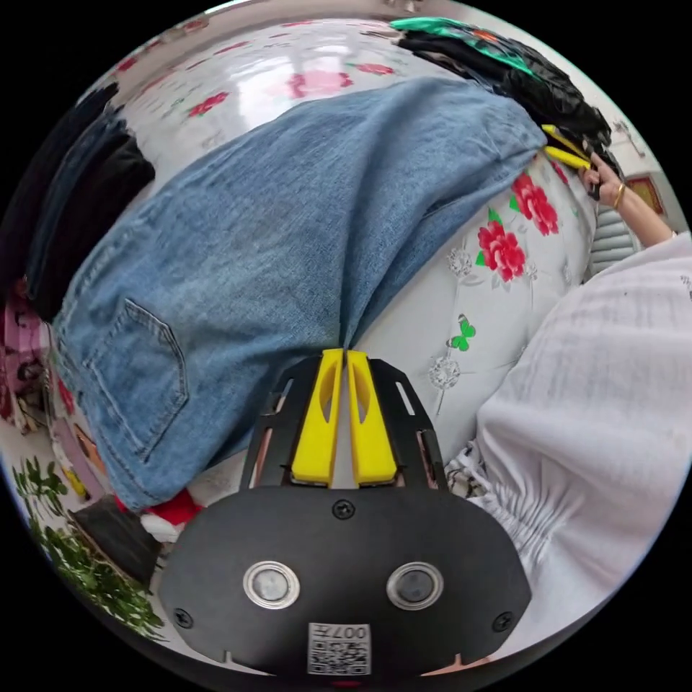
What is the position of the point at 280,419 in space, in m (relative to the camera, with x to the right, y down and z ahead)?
(-0.027, 0.028, 0.077)

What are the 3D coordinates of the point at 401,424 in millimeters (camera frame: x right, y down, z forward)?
(22, 30, 78)

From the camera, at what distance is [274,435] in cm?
7.1

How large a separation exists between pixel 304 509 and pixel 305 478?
0.016 meters

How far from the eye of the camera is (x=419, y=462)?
6.4cm

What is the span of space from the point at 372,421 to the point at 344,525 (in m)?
0.043

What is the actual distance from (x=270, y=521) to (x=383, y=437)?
49 mm

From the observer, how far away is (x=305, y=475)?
6.0 cm

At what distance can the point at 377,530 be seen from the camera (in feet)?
0.132

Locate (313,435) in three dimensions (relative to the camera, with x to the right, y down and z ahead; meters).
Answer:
(-0.013, 0.032, 0.073)

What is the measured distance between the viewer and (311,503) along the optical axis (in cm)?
4.6

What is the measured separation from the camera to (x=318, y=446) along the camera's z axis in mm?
69

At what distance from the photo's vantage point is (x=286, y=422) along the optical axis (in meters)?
0.076

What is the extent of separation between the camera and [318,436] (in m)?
0.073

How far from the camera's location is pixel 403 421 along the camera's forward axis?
0.260ft
